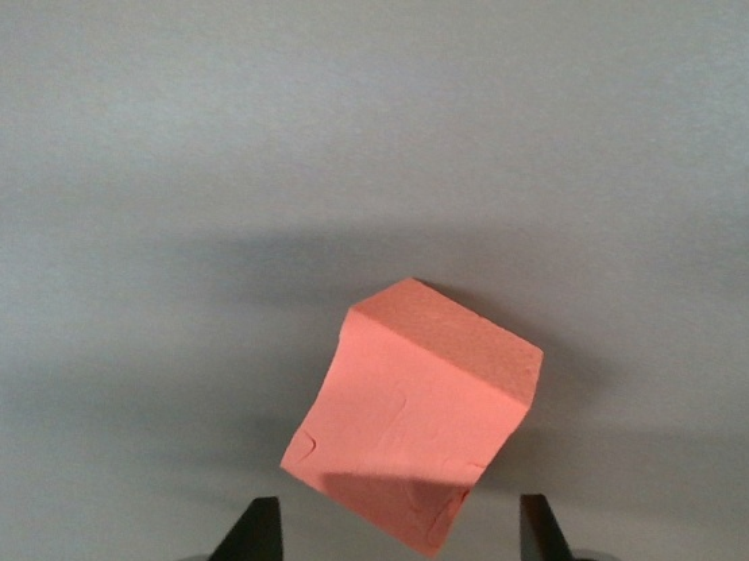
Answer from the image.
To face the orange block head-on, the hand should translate 0.9 centimeters to the right and 4.4 centimeters up.
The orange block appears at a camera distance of 15.0 centimeters.
